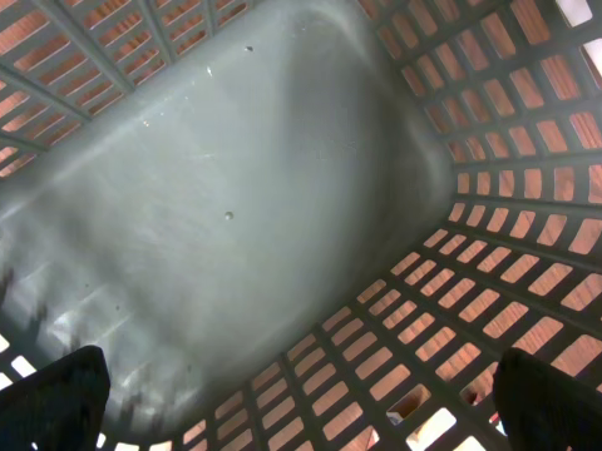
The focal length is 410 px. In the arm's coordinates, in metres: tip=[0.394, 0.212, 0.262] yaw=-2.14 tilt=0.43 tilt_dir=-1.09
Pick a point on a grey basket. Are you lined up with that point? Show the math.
Grey basket: at (541, 85)
Going straight down, the gripper lands at: (229, 240)
Gap right in the image ≈ 0.175 m
Gap up in the image ≈ 0.106 m
Image right, in the arm's axes = (cos(yaw), sin(yaw)) = (cos(-2.14), sin(-2.14)) = (-0.539, -0.842)
Image up, in the arm's axes = (-sin(yaw), cos(yaw)) = (0.842, -0.539)
Move = gap right × image right + gap up × image up = 0.175 × (-0.539, -0.842) + 0.106 × (0.842, -0.539) = (-0.005, -0.204) m
New position = tip + move = (0.394, 0.212) + (-0.005, -0.204) = (0.389, 0.008) m
Distance to move = √((-0.005)² + (-0.204)²) = 0.204 m
Lined up (within 0.02 m)? 0.204 ≥ 0.02, so no
